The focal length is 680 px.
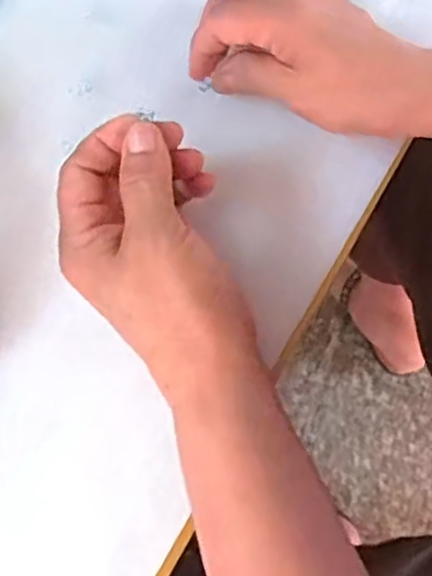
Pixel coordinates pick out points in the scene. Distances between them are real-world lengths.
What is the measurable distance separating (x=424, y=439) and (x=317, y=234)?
0.52 meters

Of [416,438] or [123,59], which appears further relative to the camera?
[416,438]

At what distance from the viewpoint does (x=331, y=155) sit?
1.198ft

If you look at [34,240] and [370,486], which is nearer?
[34,240]

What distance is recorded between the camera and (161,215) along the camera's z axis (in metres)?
0.29

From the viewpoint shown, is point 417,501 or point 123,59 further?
point 417,501

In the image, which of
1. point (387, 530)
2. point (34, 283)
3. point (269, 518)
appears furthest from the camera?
point (387, 530)

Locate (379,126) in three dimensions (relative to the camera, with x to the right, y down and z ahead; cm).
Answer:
(8.2, -8.0, 32.8)

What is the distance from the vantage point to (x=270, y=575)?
0.908ft

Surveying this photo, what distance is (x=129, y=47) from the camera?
1.268ft

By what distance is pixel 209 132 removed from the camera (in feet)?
1.24

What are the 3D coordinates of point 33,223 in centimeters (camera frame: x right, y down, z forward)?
(-9.4, -3.5, 36.6)

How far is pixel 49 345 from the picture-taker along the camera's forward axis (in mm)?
356

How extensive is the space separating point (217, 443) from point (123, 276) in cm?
7.7

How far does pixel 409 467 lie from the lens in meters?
0.81

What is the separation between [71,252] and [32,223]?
2.94 inches

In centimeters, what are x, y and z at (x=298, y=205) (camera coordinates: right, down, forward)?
(4.6, -4.5, 37.2)

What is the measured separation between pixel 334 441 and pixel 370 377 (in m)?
0.09

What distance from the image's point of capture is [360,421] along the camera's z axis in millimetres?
826

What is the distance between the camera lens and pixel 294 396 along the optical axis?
84.6 cm

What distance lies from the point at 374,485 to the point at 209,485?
57.6 centimetres

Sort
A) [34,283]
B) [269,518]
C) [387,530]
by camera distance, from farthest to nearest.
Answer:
[387,530]
[34,283]
[269,518]

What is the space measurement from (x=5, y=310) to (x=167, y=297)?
10.9cm
